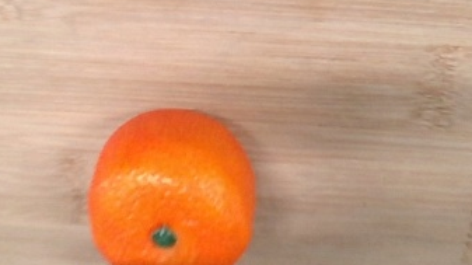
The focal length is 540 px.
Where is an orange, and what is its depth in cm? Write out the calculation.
Location: (171, 196)
Endpoints: (88, 199), (255, 199)
Size in the image = 255 - 88 = 167 px
Real size ~ 6.3 cm
Depth = focal length * real size / size in the image = 540 * 6.3 / 167 = 20.4 cm
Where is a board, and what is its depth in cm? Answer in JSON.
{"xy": [322, 32], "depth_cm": 22.3}
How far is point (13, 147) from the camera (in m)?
0.246
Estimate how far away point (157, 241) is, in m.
0.198
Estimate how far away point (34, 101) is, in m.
0.238
